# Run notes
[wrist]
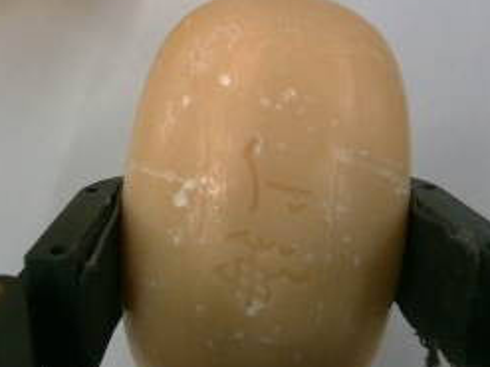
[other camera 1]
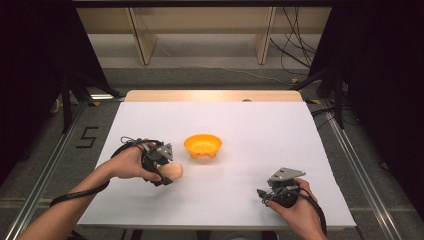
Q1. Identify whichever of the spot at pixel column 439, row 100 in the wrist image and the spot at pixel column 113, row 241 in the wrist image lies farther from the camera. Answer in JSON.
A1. {"value": "spot at pixel column 439, row 100 in the wrist image"}

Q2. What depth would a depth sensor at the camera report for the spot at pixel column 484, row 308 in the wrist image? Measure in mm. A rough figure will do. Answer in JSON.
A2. {"value_mm": 71}

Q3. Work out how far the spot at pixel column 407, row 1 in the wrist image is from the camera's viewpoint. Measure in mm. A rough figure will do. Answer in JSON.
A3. {"value_mm": 154}

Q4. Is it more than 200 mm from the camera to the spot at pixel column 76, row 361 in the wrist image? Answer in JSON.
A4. {"value": false}

